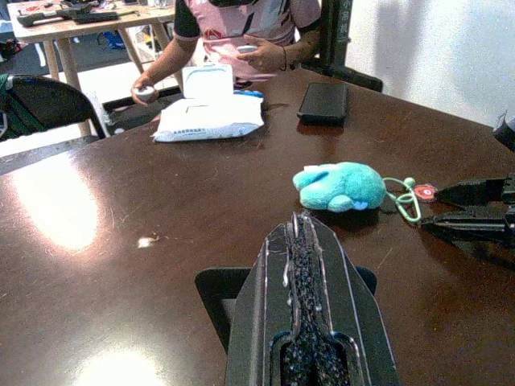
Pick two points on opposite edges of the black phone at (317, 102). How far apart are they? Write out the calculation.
Actual span: about 7.3 cm
Edges: (301, 102), (346, 104)
Span in pixels = sqrt((346 - 301)^2 + (104 - 102)^2) = 45 px
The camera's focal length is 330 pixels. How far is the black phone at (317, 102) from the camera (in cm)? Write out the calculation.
Distance = focal length * actual span / span in pixels = 330 * 7.3 / 45 = 53.5 cm
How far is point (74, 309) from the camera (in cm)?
27.6
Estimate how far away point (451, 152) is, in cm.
43.9
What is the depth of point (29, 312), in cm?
27.5
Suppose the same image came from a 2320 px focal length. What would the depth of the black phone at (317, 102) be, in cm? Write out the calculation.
Distance = focal length * actual span / span in pixels = 2320 * 7.3 / 45 = 376.4 cm
